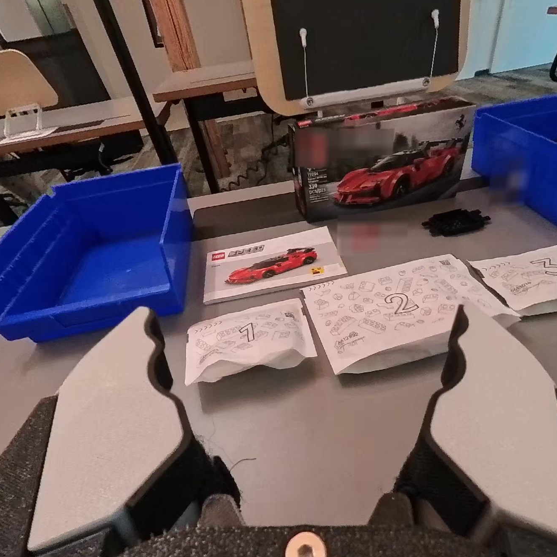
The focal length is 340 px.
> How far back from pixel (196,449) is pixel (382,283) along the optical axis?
33.0 centimetres
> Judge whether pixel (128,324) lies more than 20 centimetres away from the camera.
no
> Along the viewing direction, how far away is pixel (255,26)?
55.6 centimetres
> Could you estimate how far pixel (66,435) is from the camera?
7.3 centimetres
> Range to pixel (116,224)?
65.1 centimetres
